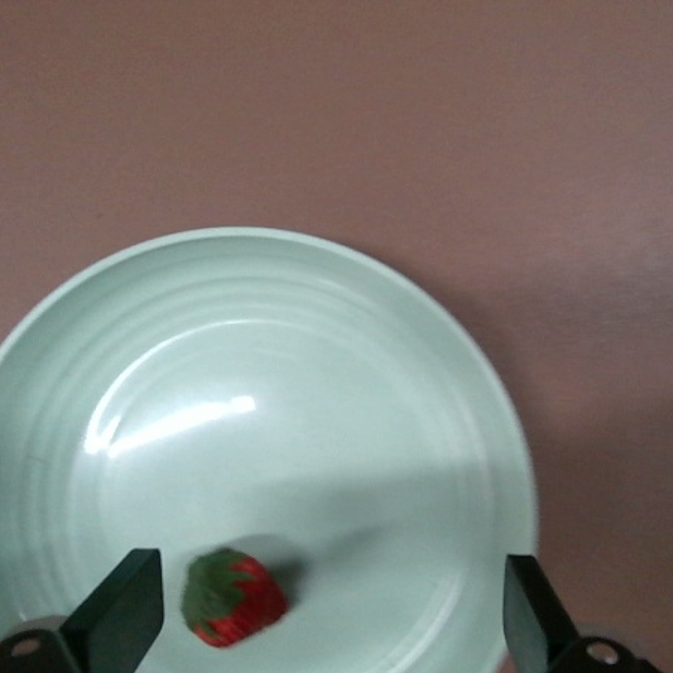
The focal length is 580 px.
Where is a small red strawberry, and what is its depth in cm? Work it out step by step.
Pixel: (234, 598)
Edge pixels: (184, 617), (269, 572)
Size in pixels = √((269 − 184)² + (617 − 572)²) = 96 px
Actual size ≈ 3.1 cm
Depth = focal length × actual size ÷ size in pixels = 580 × 3.1 ÷ 96 = 18.7 cm
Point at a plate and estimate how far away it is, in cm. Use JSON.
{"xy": [254, 390], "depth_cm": 21.3}
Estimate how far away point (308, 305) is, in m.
0.208
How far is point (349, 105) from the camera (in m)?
0.217
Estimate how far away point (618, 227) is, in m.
0.219
